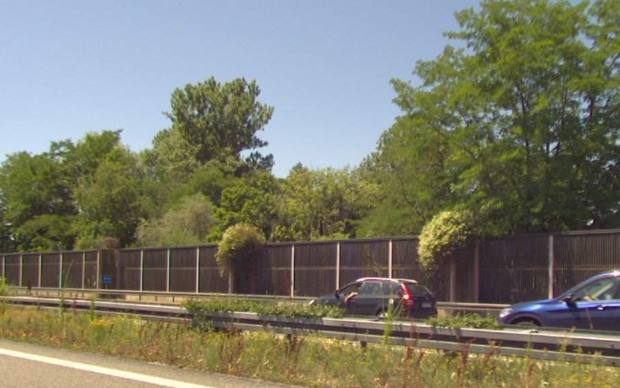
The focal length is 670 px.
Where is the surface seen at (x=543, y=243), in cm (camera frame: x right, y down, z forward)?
(1043, 216, 2928)

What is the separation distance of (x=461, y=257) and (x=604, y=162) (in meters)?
7.88

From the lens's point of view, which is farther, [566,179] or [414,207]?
[414,207]

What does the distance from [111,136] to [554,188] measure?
54.8 meters

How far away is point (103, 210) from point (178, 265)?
19.5 m

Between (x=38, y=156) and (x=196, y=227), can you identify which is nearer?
(x=196, y=227)

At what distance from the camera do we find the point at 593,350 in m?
7.27

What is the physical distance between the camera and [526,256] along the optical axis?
2983 centimetres

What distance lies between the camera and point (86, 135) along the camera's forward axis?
3066 inches

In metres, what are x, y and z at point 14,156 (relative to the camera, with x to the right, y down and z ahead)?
(-33.55, -4.01, 77.86)

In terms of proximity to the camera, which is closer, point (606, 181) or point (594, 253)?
point (594, 253)

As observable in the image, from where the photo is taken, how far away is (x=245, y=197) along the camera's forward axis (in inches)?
1997

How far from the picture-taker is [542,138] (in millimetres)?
29676

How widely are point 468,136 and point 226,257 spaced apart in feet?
57.8

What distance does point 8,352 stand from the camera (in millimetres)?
12003

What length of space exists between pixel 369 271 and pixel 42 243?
40962 millimetres

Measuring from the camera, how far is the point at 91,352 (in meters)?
11.8

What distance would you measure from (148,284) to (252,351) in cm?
4095

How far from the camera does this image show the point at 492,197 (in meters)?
30.9

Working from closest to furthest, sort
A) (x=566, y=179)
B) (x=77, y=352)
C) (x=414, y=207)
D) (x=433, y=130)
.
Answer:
(x=77, y=352) → (x=566, y=179) → (x=433, y=130) → (x=414, y=207)

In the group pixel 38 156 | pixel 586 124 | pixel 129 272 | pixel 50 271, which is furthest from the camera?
pixel 38 156

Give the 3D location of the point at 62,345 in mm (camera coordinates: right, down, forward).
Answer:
(-4699, 2798, 12633)

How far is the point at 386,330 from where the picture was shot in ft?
30.9
